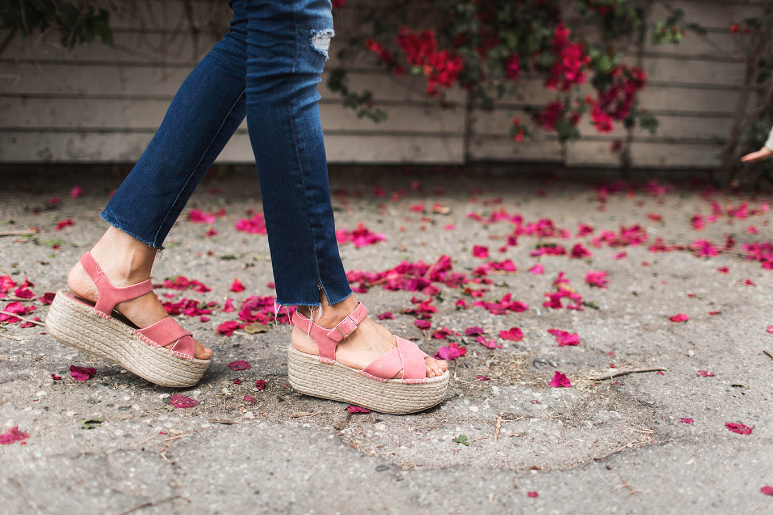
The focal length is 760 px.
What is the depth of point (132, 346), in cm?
116.7
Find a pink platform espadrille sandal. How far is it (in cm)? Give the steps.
Position in the image: (124, 334)
Edge pixels: (56, 295), (203, 373)
Size in the image = √((203 - 56)² + (373 - 295)²) = 166 px
True size ≈ 25.5 cm
Depth = focal length · true size / size in the image = 760 · 25.5 / 166 = 116.7 cm
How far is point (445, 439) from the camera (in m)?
1.13
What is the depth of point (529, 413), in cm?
120.9
